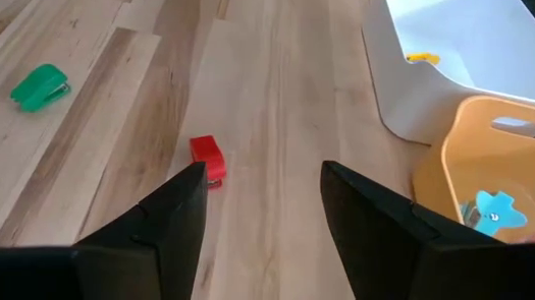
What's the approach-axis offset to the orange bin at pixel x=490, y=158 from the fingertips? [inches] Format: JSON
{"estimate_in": 5.9}
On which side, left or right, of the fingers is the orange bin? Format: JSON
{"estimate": "right"}
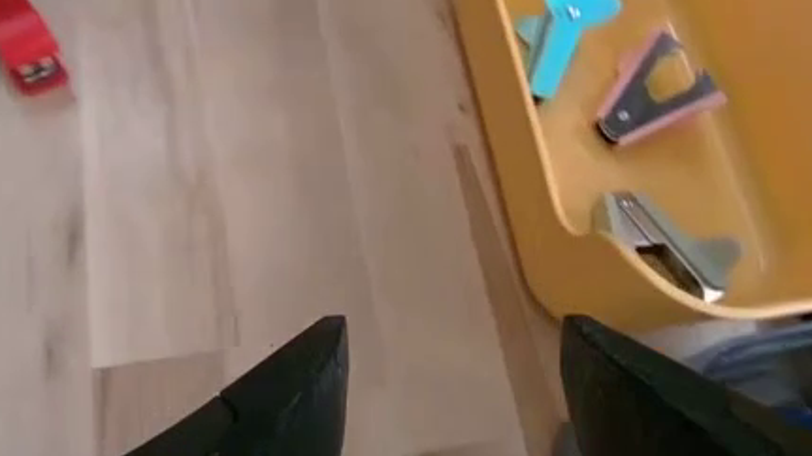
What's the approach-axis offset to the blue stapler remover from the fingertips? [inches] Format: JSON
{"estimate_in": 6.1}
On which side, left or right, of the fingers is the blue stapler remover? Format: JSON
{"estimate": "right"}
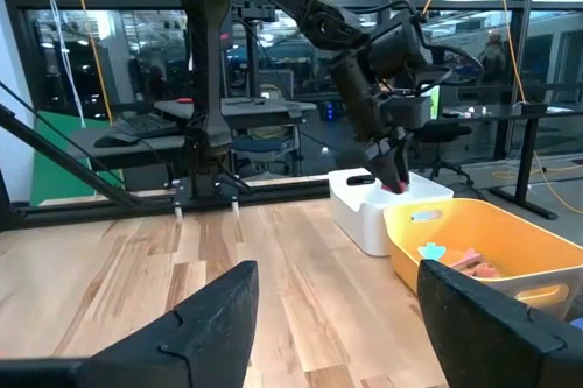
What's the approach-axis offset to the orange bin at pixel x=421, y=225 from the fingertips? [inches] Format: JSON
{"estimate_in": 14.6}
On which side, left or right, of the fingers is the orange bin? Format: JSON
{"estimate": "right"}
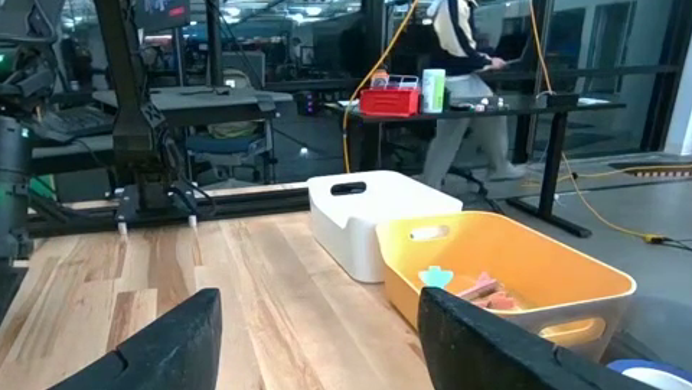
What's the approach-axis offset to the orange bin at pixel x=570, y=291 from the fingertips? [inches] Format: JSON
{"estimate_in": 10.3}
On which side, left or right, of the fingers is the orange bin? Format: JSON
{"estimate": "right"}
